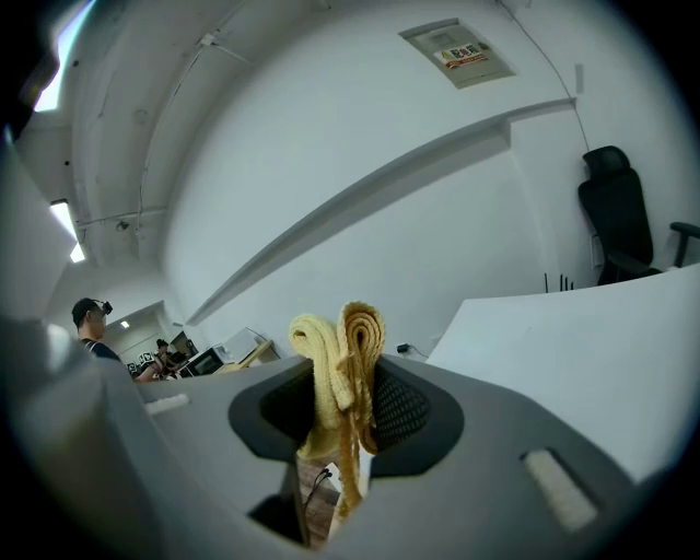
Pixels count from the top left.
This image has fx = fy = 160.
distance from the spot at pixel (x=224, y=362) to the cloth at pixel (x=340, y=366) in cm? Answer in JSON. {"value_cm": 216.2}
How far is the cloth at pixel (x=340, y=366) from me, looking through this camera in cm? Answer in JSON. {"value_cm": 8.8}
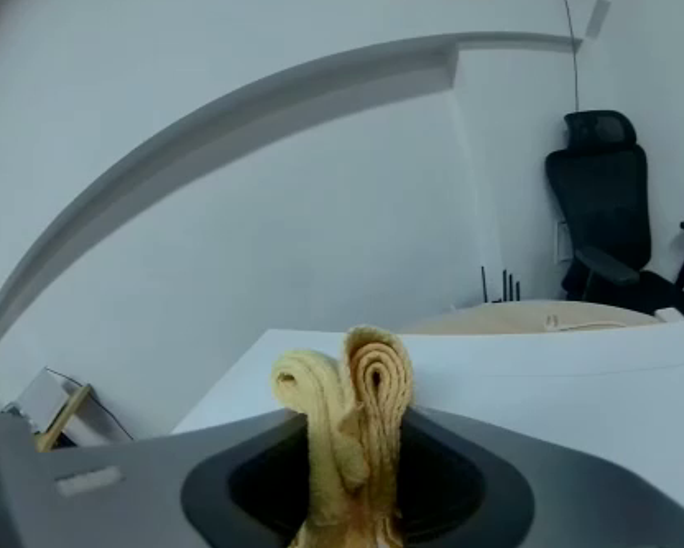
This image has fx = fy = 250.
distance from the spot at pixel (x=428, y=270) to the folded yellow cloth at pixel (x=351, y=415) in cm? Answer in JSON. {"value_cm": 102.3}
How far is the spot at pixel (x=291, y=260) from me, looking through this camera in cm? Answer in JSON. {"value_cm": 97.7}
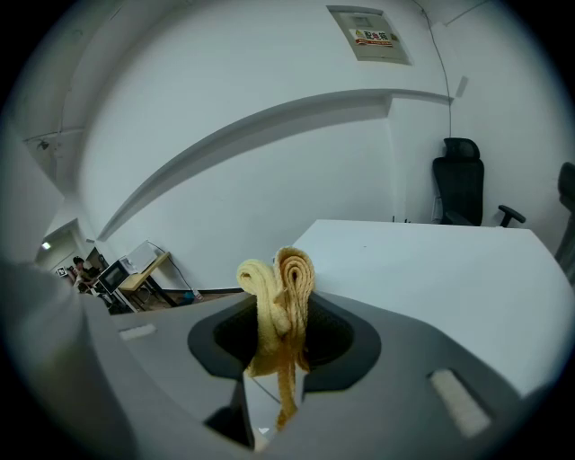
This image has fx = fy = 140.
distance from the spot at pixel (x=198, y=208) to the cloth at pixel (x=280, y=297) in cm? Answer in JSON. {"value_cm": 127.2}
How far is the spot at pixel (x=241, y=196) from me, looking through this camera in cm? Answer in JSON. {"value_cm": 100.2}
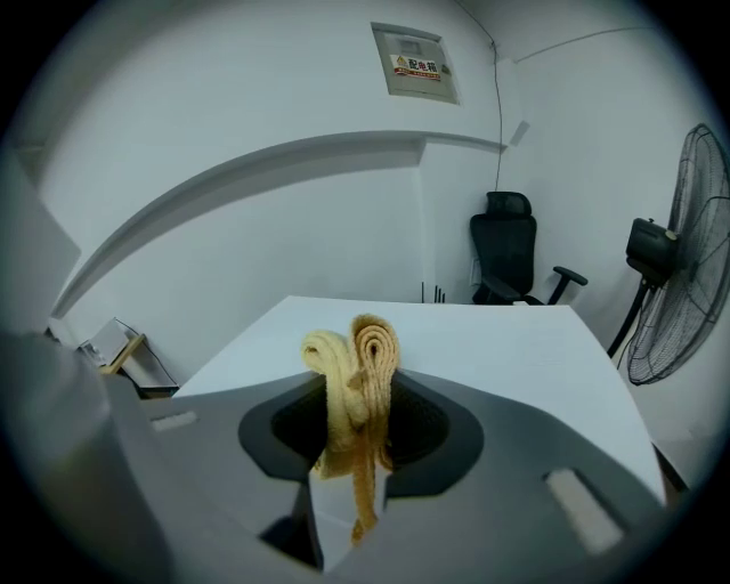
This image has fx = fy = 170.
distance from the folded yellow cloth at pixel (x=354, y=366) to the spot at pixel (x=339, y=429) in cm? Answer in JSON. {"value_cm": 3.8}
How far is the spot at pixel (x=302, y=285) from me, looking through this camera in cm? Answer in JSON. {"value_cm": 102.0}
